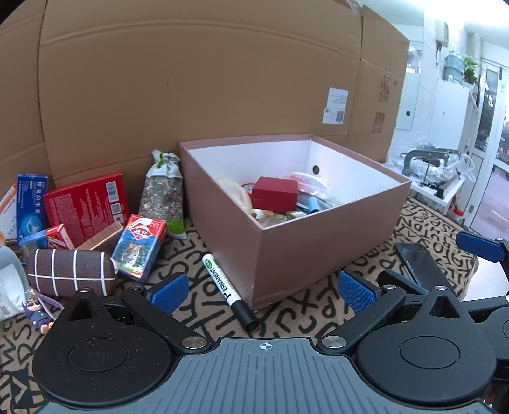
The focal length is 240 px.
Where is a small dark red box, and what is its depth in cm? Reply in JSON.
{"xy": [275, 191], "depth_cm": 35.5}
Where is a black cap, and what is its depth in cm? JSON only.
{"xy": [244, 315], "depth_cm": 23.7}
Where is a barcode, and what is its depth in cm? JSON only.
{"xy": [112, 191], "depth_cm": 30.2}
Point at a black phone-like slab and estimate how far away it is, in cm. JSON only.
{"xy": [417, 264], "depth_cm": 33.0}
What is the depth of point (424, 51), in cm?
72.0
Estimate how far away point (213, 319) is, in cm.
24.3
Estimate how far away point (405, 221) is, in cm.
46.5
